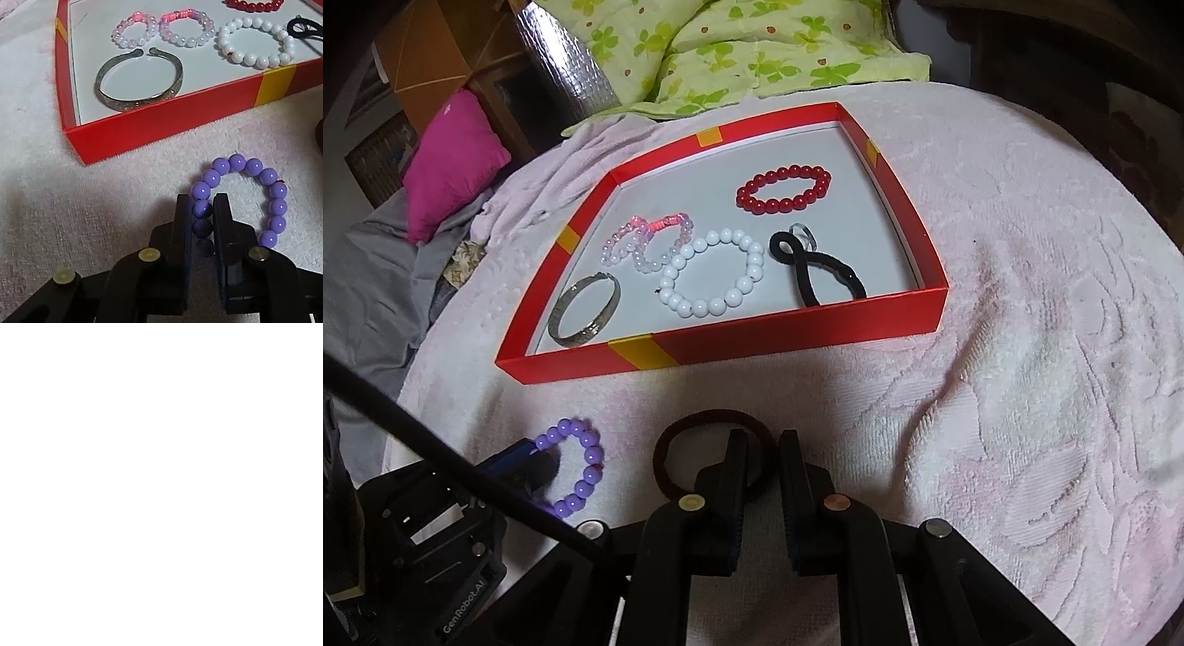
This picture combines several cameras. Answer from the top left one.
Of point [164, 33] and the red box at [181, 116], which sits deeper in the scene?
point [164, 33]
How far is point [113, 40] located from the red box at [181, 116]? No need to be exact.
Roughly 12 centimeters.
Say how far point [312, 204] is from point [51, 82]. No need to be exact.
I'd say 22 centimeters.
